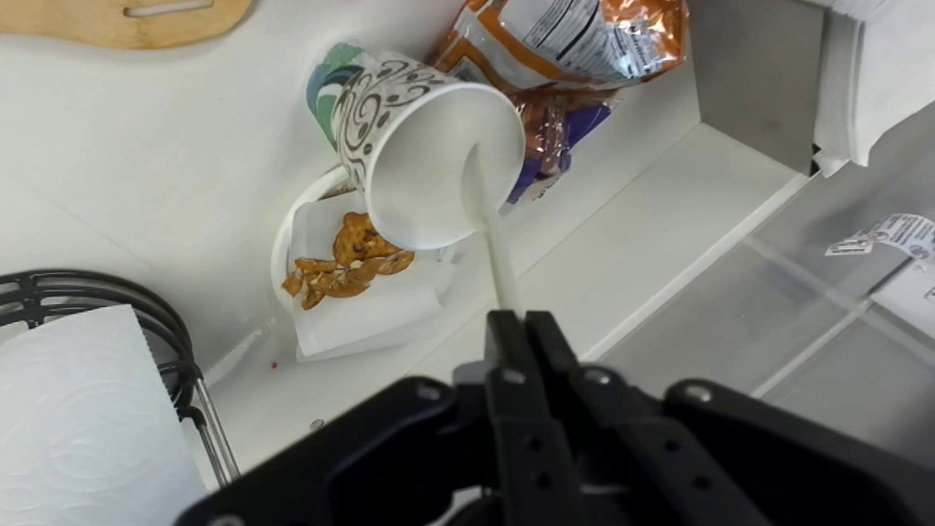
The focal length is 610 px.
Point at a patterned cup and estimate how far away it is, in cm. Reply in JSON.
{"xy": [406, 117], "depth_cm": 26.3}
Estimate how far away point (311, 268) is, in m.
0.41
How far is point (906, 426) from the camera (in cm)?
39.5
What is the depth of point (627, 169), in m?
0.54
